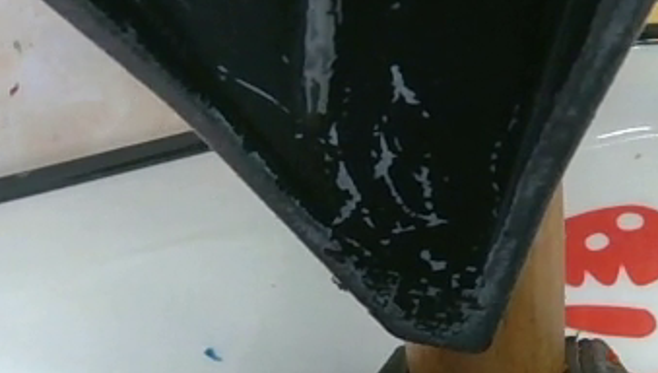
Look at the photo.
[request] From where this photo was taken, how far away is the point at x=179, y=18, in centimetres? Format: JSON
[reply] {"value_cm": 7.7}
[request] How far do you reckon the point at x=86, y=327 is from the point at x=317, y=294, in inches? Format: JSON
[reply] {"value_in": 2.4}
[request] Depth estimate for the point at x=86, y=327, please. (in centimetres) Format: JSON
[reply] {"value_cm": 22.8}
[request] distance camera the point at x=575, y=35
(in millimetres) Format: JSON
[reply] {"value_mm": 67}
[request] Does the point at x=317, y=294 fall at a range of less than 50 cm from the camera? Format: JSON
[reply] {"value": true}
